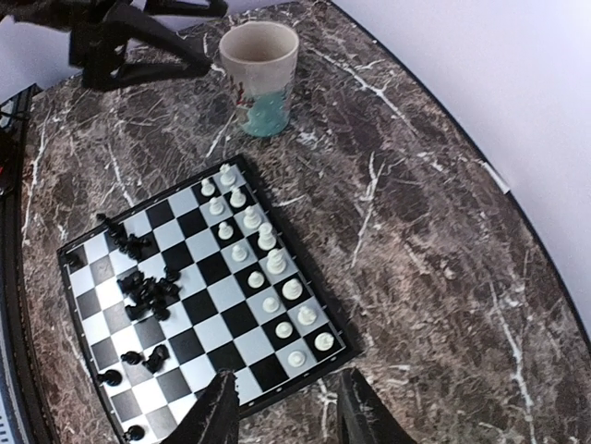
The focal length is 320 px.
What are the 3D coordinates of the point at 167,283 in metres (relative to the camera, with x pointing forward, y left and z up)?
(0.322, 0.129, -0.066)

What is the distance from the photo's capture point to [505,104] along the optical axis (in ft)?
1.214

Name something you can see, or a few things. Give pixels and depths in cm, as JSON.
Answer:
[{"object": "cream mug", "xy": [261, 69], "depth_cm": 31.5}]

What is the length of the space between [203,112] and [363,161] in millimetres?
251

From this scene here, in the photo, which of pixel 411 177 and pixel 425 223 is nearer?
pixel 425 223

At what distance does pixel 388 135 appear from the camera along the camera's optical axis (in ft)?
1.447

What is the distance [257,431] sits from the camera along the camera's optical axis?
0.281 meters

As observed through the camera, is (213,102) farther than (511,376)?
Yes

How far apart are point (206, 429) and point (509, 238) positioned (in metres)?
0.459

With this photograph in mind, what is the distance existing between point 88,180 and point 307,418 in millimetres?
431

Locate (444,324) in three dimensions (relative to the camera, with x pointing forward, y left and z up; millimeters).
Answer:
(329, -185, -119)

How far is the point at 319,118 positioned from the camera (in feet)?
1.480

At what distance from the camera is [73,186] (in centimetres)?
40.1

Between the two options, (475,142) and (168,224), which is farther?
(475,142)

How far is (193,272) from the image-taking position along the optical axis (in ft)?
1.102

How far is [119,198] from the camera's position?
1.289 feet

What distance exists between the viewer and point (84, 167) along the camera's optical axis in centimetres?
41.5

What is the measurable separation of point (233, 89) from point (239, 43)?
0.064m
